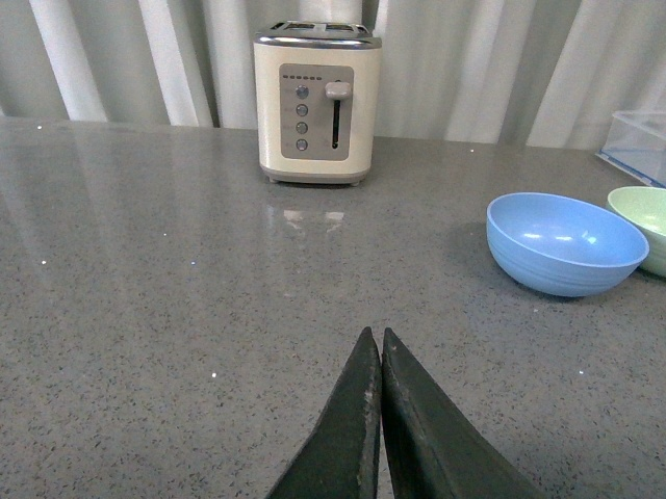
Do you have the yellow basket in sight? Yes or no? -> No
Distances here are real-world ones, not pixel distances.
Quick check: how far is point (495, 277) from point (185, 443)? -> 30.1 cm
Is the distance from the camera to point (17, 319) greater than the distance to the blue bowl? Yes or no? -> No
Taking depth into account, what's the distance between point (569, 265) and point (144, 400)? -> 32.1 cm
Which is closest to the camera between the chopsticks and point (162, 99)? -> The camera can't see the chopsticks from here.
